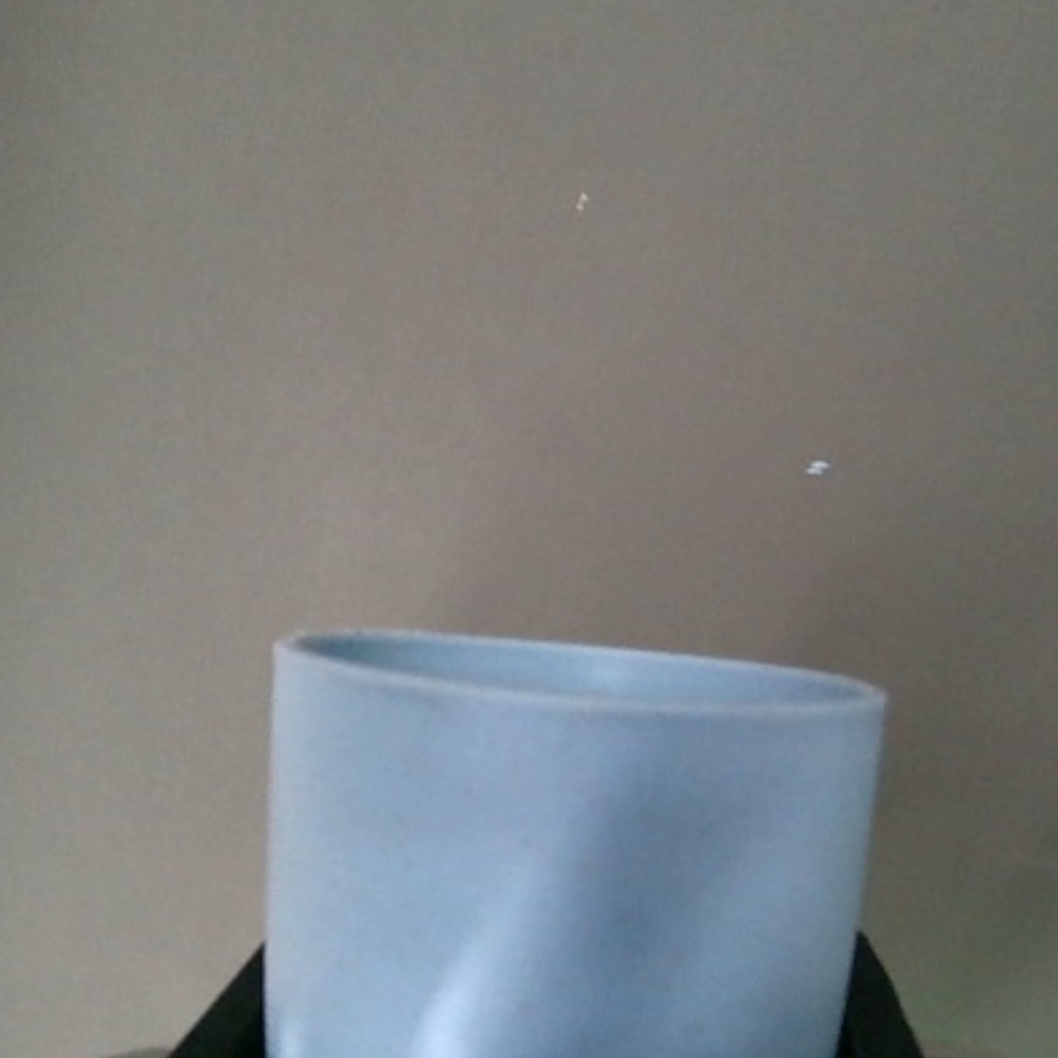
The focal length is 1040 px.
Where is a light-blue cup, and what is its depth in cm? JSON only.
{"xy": [566, 869], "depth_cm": 12.4}
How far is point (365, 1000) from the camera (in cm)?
13.5
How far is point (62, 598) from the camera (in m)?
0.574
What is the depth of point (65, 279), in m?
0.486
